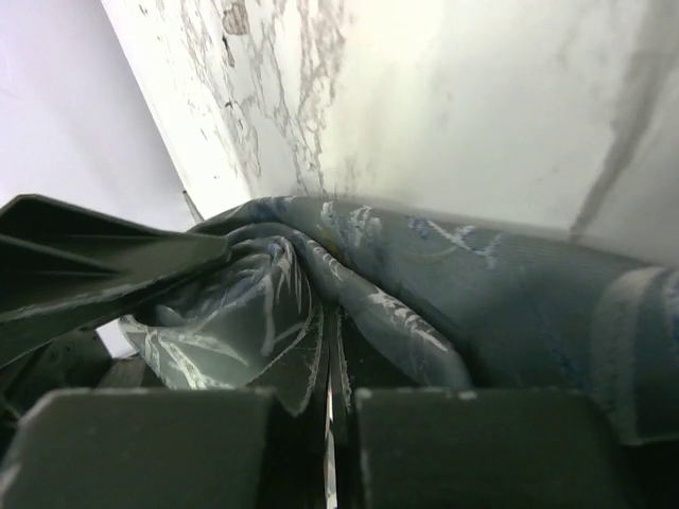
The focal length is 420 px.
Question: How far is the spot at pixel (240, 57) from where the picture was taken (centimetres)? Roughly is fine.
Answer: About 13 centimetres from the camera.

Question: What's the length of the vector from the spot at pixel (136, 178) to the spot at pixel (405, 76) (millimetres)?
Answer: I'd say 663 millimetres.

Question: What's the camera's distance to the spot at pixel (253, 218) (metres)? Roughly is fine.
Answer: The camera is 0.17 metres from the spot at pixel (253, 218).

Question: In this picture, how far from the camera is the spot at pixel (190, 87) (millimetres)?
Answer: Roughly 230 millimetres.

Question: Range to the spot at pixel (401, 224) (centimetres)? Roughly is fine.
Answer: Around 8 centimetres.

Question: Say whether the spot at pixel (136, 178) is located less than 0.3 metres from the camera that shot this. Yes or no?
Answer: no

